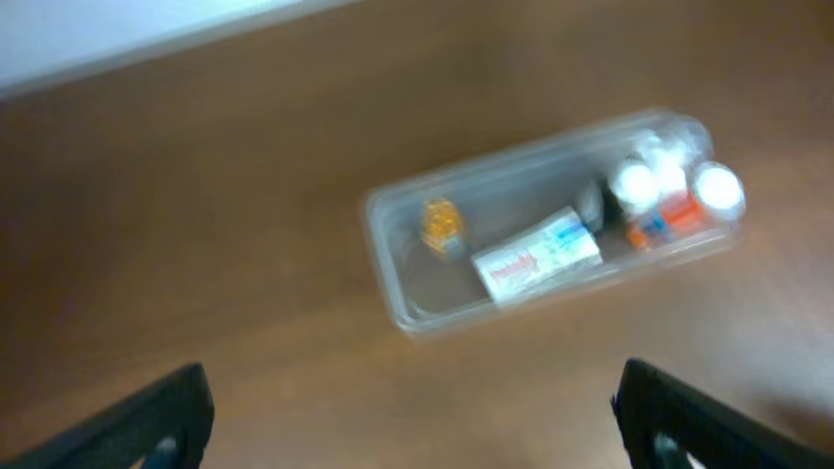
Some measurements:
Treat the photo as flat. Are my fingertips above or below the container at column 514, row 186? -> below
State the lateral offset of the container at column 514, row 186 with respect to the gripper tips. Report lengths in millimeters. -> right by 98
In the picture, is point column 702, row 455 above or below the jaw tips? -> below
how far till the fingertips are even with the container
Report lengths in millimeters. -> 341
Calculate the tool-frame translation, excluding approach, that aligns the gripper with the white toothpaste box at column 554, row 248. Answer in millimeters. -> right by 143; down by 136
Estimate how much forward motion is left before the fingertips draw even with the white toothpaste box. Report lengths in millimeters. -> 324
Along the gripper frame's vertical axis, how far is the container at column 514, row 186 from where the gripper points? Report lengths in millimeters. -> down by 74
